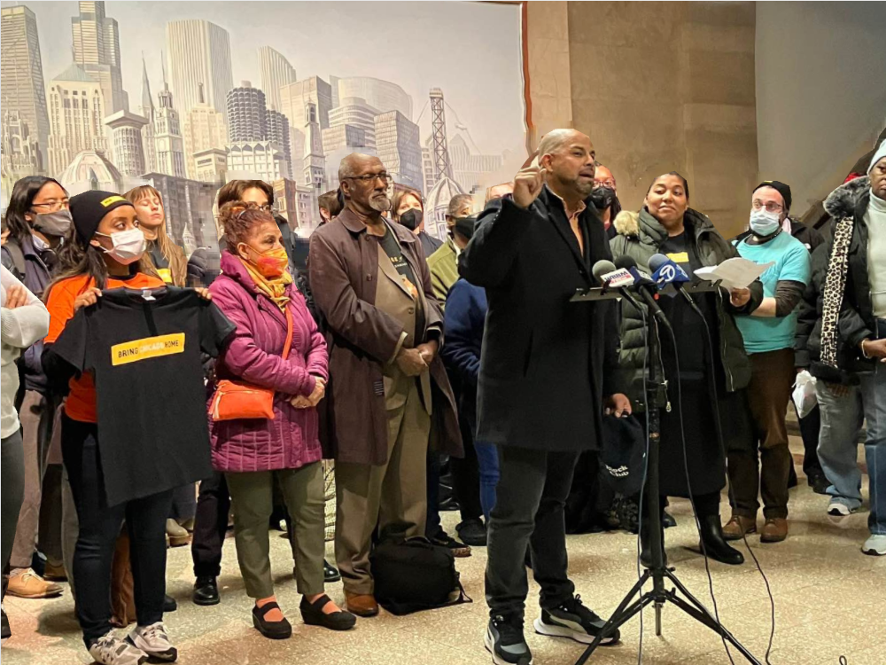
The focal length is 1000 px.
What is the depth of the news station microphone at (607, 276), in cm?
288.7
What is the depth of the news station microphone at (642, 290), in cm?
287.7
